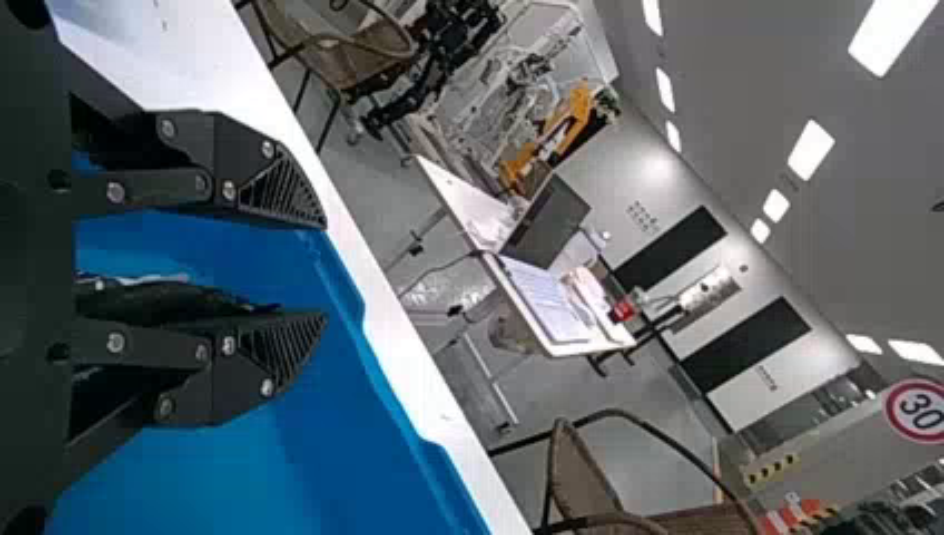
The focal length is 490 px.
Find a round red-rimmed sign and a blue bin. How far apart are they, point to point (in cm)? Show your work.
Round red-rimmed sign: pixel (916, 395), depth ≈ 357.8 cm
Blue bin: pixel (323, 464), depth ≈ 25.8 cm
Offset across the image ≈ 344.7 cm
Depth offset = 357.8 - 25.8 = 332.0 cm
Distance = √(offset across the image² + depth offset²) = √(344.7² + 332.0²) = 478.6 cm
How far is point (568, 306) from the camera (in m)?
1.39
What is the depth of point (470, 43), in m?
3.21
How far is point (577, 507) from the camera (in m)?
1.30
